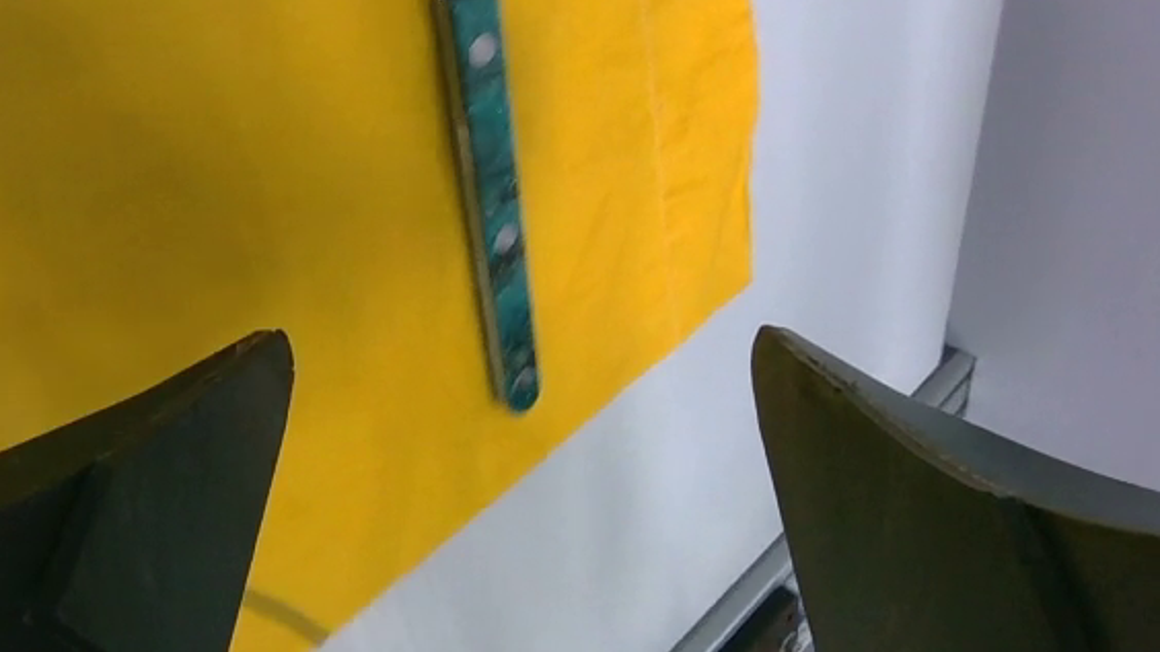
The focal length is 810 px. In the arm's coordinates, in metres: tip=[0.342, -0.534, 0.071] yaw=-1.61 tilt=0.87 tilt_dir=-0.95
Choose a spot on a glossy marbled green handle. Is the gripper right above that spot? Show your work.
Glossy marbled green handle: at (482, 105)
Going straight down, the gripper lands at: (397, 284)
Gap right in the image ≈ 0.021 m
Gap up in the image ≈ 0.038 m
Image right, in the arm's axes = (cos(yaw), sin(yaw)) = (cos(-1.61), sin(-1.61)) = (-0.039, -0.999)
Image up, in the arm's axes = (-sin(yaw), cos(yaw)) = (0.999, -0.039)
Move = gap right × image right + gap up × image up = 0.021 × (-0.039, -0.999) + 0.038 × (0.999, -0.039) = (0.037, -0.022) m
New position = tip + move = (0.342, -0.534) + (0.037, -0.022) = (0.379, -0.556) m
Distance to move = √(0.037² + (-0.022)²) = 0.043 m
Lined up (within 0.02 m)? 0.043 ≥ 0.02, so no
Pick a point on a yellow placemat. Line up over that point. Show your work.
Yellow placemat: at (147, 130)
Going straight down, the gripper lands at: (397, 284)
Gap right in the image ≈ -0.048 m
Gap up in the image ≈ 0.043 m
Image right, in the arm's axes = (cos(yaw), sin(yaw)) = (cos(-1.61), sin(-1.61)) = (-0.039, -0.999)
Image up, in the arm's axes = (-sin(yaw), cos(yaw)) = (0.999, -0.039)
Move = gap right × image right + gap up × image up = -0.048 × (-0.039, -0.999) + 0.043 × (0.999, -0.039) = (0.045, 0.046) m
New position = tip + move = (0.342, -0.534) + (0.045, 0.046) = (0.387, -0.488) m
Distance to move = √(0.045² + 0.046²) = 0.064 m
Lined up to begin with (within 0.02 m)? 0.064 ≥ 0.02, so no
